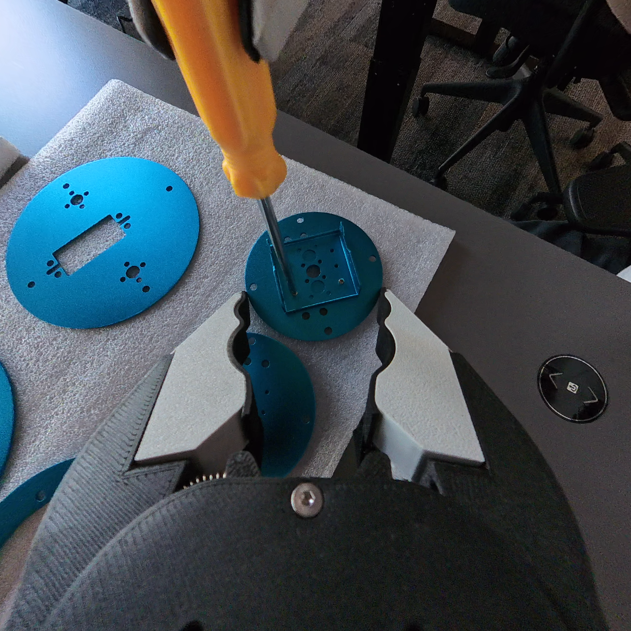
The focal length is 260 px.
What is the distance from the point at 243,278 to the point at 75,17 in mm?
298

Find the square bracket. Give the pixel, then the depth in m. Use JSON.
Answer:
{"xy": [315, 269], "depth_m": 0.156}

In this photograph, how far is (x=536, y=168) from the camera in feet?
3.327

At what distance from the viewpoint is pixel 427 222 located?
0.164m

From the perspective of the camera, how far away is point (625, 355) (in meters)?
0.145

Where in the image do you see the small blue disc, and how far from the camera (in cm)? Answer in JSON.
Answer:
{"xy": [312, 327], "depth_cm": 14.7}

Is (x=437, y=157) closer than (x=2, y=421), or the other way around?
(x=2, y=421)

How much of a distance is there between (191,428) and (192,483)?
0.012 meters

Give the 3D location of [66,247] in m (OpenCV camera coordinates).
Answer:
(-0.157, -0.043, 0.167)

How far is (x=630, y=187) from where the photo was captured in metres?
0.283

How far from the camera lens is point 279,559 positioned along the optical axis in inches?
1.70

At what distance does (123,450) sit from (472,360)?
15.7 cm

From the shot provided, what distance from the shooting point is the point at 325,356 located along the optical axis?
0.480 feet

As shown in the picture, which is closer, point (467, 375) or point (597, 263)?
point (467, 375)

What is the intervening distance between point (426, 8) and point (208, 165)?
472 millimetres

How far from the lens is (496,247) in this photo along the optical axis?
0.163 m

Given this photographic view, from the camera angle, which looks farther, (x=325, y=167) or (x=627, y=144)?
(x=627, y=144)

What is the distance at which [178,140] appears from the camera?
18.8 cm

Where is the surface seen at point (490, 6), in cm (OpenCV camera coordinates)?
(40.4, -71.4, 61.2)
